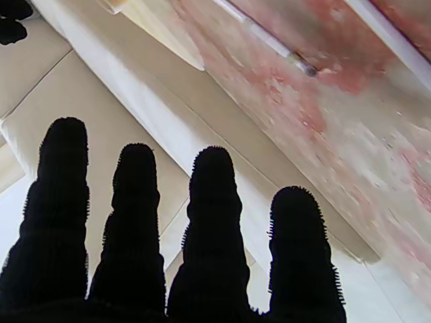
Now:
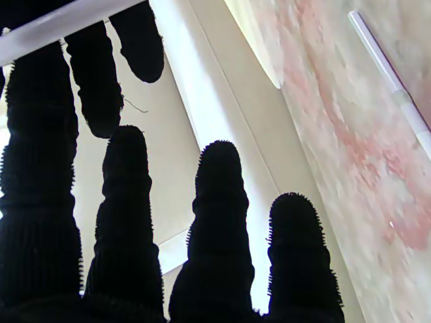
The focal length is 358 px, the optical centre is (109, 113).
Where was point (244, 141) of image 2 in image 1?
[194, 123]
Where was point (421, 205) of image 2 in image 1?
[304, 93]
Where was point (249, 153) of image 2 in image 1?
[199, 129]
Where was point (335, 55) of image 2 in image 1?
[210, 19]
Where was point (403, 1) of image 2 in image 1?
out of view
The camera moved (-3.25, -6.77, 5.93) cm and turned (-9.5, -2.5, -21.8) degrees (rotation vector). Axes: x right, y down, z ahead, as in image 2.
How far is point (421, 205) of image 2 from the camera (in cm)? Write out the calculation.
In image 1: (304, 93)
Lens distortion: too large to triangulate
Estimated depth ~ 26.3 cm
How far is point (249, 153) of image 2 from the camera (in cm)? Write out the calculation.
In image 1: (199, 129)
Lens distortion: small
Without the rotation = (199, 129) rotated by (9.5, 2.5, 21.8) degrees = (214, 106)
Shift in y = 106 - 153 = -47 px
Pixels from centre = 106 - 113 = -7 px
Depth = (focal length * move down - pixels from centre * move ahead) / shift = (358 * (-6.77) - (-7) * 5.93) / (-47) = (-2423.66 - (-41.51)) / (-47) = -2382.15 / (-47) = 50.7 cm
